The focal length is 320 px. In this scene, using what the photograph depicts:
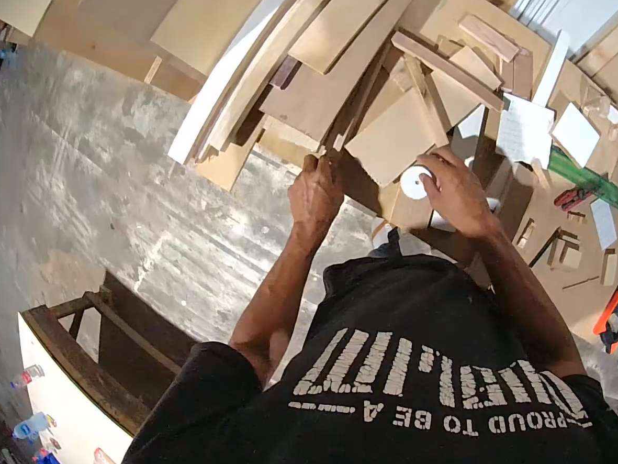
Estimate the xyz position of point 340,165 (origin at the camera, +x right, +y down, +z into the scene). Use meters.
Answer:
(0.056, -0.121, 0.576)

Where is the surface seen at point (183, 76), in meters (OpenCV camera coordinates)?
(-0.238, -0.274, 0.506)

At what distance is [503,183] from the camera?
0.518 m

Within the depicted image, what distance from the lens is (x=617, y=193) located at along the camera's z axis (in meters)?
0.475

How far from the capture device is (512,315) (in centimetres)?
32.5

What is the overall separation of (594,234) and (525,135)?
296 mm

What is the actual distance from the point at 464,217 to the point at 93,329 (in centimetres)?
245.0

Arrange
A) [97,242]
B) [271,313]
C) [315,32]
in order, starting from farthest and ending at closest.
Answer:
[97,242] > [315,32] > [271,313]

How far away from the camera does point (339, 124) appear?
574 mm

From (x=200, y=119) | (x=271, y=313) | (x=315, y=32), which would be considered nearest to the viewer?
(x=271, y=313)

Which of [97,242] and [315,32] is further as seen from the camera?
[97,242]

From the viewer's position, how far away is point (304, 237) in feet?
1.604

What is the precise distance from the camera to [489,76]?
0.481 m

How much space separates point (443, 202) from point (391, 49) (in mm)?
322

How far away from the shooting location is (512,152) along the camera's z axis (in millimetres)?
506

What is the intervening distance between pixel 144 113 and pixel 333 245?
1.285m

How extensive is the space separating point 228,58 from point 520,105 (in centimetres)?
56.9

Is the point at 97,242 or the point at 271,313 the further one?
the point at 97,242

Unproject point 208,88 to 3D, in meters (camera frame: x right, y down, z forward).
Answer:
(-0.196, -0.263, 0.543)

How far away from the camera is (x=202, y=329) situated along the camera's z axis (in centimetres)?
166.4

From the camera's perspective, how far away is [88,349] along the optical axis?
190.9 centimetres

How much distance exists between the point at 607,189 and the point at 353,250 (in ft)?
3.596

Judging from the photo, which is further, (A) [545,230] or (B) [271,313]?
(A) [545,230]
